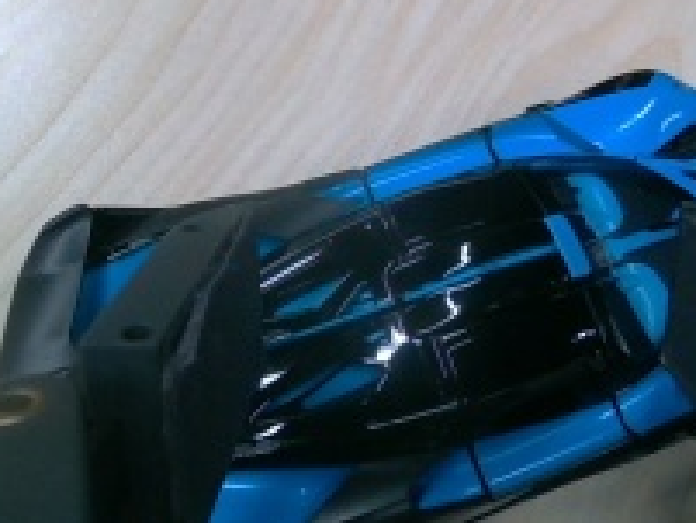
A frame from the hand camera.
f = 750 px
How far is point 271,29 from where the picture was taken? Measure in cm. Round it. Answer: 18
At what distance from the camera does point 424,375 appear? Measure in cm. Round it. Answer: 12
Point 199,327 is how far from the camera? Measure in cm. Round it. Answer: 8
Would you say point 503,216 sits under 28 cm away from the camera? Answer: yes
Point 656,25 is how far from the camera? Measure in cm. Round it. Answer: 18
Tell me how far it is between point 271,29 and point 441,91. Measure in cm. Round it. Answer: 5
